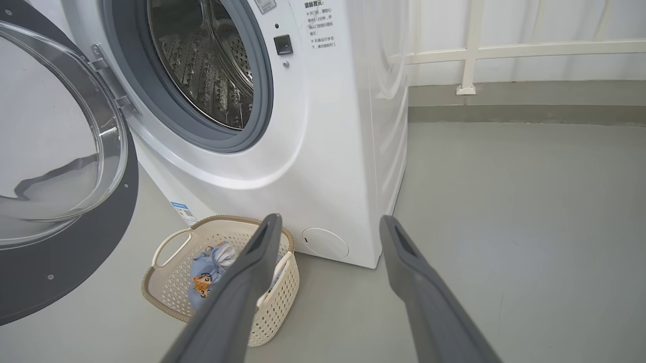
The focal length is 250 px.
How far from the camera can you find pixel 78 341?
0.538 metres

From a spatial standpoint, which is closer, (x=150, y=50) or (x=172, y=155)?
(x=150, y=50)

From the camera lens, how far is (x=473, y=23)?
32.35 inches

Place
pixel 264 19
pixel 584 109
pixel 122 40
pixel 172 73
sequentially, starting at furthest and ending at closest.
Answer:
pixel 584 109 → pixel 172 73 → pixel 122 40 → pixel 264 19

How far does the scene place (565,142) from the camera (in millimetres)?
727

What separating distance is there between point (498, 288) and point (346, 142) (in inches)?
15.71

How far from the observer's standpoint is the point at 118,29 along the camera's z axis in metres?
0.393

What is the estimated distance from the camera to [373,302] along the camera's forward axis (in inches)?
18.87

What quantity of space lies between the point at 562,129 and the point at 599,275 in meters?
0.569

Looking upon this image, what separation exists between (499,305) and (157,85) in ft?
2.472

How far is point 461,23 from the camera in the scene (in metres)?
0.863

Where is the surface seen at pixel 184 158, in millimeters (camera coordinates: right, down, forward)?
(-299, -49, 543)

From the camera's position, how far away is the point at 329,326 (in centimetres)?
46.1

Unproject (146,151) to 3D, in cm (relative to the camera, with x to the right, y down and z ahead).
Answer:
(-40.2, -6.7, 56.6)

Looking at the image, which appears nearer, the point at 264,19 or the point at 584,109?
the point at 264,19

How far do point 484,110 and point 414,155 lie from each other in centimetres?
32.0

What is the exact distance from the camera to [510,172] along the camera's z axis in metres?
0.681

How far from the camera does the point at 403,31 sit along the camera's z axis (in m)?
0.485

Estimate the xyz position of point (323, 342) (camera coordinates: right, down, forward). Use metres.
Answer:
(0.004, 0.289, 0.441)

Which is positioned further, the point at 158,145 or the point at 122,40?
the point at 158,145

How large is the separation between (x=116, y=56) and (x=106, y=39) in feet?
0.097

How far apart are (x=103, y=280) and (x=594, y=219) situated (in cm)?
123.2

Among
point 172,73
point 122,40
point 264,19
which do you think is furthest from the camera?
point 172,73
